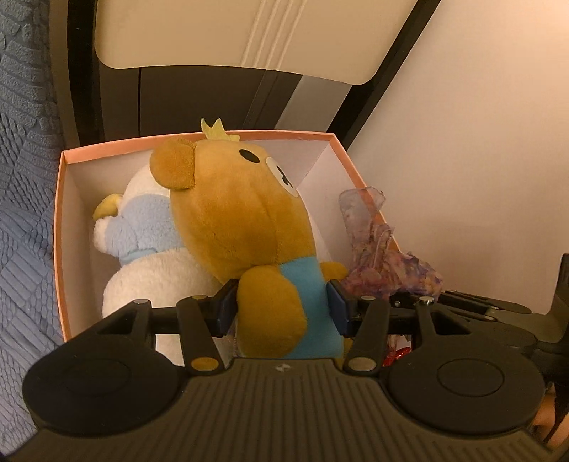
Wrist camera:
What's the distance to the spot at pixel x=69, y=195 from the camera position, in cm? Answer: It's 18.6 centimeters away.
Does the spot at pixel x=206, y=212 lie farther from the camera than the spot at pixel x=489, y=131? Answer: nope
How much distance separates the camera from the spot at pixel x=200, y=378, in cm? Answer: Maybe 5.5 centimeters.
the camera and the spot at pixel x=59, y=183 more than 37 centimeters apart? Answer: nope
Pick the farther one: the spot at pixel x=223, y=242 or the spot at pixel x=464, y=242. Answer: The spot at pixel x=464, y=242.
